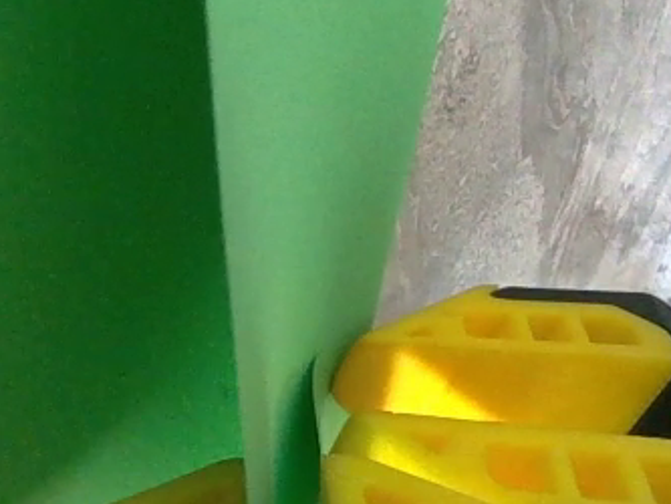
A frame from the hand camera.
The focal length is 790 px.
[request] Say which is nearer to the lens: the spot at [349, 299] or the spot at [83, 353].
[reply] spot at [83, 353]
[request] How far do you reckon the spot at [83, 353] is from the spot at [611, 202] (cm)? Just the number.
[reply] 31.0
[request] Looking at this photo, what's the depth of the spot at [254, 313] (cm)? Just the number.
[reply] 10.6
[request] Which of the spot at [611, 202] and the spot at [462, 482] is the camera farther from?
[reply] spot at [611, 202]
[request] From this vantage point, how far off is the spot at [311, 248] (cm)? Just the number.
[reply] 12.2
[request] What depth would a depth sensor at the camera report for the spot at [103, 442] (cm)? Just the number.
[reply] 9.7
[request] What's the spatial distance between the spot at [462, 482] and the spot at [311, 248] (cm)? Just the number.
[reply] 4.2
